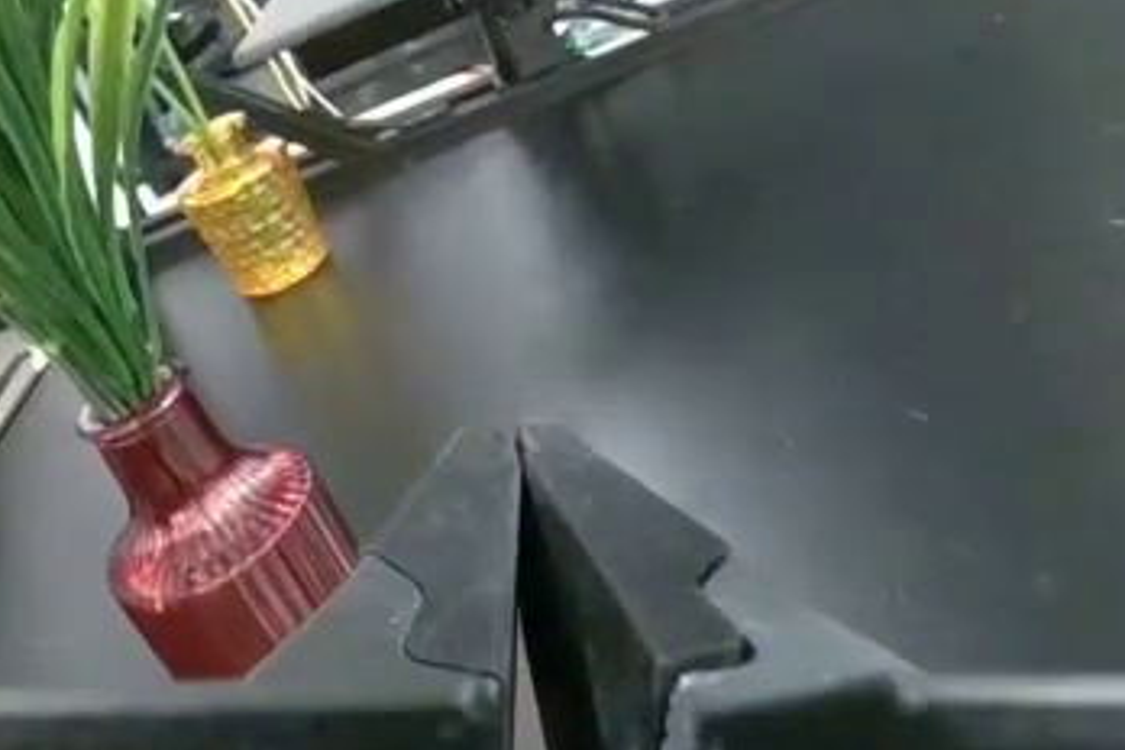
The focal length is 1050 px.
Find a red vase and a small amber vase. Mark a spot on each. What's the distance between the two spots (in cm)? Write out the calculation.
Red vase: pixel (234, 554), depth ~ 19.8 cm
Small amber vase: pixel (250, 208), depth ~ 62.5 cm
Offset across the image ~ 11.9 cm
Depth offset = 62.5 - 19.8 = 42.7 cm
Total distance = sqrt(offset across the image**2 + depth offset**2) = sqrt(11.9**2 + 42.7**2) = 44.3 cm
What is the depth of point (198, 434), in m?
0.202
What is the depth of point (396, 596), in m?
0.068
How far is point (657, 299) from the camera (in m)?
0.451
